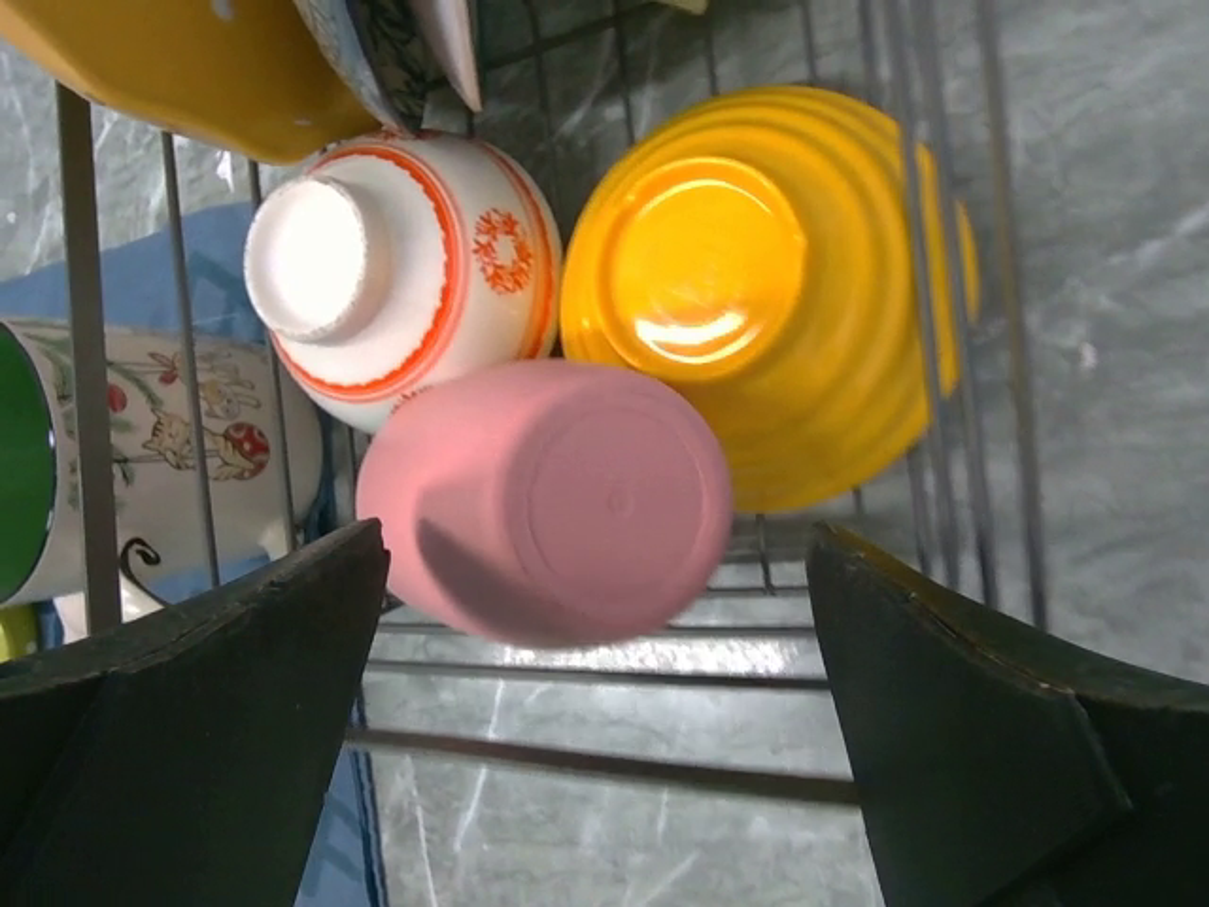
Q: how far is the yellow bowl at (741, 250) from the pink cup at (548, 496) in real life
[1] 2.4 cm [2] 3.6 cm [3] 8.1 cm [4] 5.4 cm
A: 3
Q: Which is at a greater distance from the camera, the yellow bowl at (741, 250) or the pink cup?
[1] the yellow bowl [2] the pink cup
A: 1
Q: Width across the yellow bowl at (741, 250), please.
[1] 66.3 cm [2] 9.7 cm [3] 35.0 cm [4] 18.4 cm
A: 2
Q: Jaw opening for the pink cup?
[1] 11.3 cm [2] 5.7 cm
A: 2
